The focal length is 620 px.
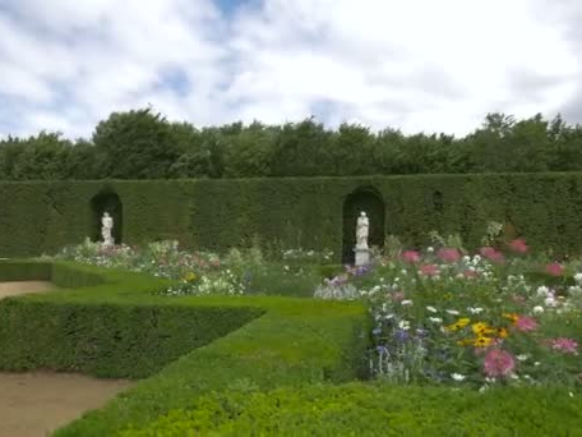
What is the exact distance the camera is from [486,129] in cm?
3041

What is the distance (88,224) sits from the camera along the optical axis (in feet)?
68.1

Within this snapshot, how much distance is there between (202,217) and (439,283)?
14056mm

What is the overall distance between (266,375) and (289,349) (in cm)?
60

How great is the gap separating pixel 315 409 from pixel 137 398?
92cm

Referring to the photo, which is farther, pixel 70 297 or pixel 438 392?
pixel 70 297

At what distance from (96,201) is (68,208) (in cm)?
100

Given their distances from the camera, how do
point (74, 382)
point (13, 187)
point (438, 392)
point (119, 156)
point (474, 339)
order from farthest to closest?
1. point (119, 156)
2. point (13, 187)
3. point (74, 382)
4. point (474, 339)
5. point (438, 392)

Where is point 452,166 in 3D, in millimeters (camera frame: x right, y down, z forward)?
(7094, -2271, 27168)

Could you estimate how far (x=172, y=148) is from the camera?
32356 mm

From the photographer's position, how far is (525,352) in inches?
145

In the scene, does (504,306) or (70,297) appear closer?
(504,306)

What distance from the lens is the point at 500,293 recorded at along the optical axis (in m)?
5.89

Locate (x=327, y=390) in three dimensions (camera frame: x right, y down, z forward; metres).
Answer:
(0.17, 0.81, 2.91)

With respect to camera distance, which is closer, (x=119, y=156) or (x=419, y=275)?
(x=419, y=275)

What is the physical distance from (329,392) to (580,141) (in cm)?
2853

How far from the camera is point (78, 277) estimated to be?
11.2 metres

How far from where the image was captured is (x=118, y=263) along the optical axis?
12.7 metres

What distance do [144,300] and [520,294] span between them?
3.83 metres

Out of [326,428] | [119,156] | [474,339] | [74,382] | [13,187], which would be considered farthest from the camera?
[119,156]

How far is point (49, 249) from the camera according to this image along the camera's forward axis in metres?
20.7

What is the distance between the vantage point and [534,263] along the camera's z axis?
1017cm

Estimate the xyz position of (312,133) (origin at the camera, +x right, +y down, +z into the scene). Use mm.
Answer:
(965, -3881, 28379)
